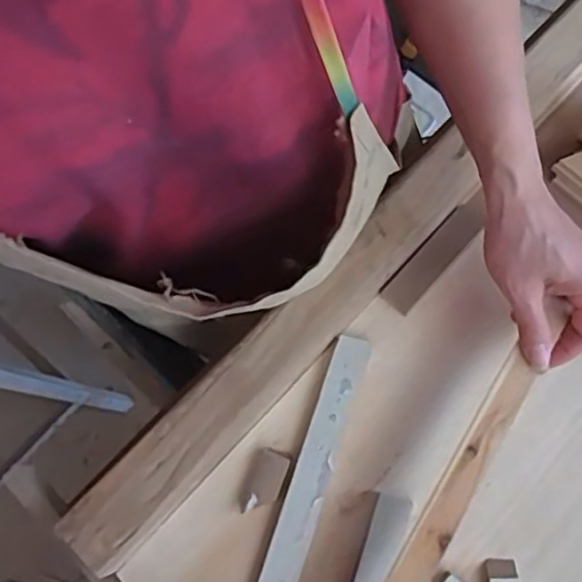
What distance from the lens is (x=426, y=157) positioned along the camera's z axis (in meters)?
0.586

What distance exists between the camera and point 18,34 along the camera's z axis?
214mm

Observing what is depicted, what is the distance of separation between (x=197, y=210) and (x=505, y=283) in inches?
9.32

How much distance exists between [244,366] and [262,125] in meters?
0.289

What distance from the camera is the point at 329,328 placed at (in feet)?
1.845

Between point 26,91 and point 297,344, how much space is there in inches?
14.10

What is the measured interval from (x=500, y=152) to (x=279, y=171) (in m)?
0.184

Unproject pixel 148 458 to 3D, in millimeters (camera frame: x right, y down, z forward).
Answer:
(-109, 131, 552)

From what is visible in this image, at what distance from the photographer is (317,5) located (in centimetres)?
26.4

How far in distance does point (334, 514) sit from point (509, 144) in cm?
32.5

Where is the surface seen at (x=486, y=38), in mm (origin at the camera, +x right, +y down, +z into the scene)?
(137, -177, 437)

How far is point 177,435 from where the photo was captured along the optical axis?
551 mm

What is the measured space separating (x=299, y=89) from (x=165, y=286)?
113mm

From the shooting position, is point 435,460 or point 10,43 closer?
point 10,43

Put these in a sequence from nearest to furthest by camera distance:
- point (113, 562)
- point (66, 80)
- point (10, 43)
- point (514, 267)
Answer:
point (10, 43) < point (66, 80) < point (514, 267) < point (113, 562)

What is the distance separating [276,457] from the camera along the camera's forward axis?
55.7cm

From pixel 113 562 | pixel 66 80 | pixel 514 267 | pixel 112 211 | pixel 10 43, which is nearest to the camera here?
pixel 10 43

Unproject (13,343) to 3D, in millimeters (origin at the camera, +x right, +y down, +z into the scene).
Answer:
(-515, 96, 1348)

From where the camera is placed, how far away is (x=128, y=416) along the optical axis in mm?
1553

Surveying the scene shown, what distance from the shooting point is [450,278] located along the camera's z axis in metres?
0.610

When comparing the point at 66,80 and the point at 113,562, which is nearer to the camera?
the point at 66,80

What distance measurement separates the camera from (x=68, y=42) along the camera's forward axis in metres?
0.224
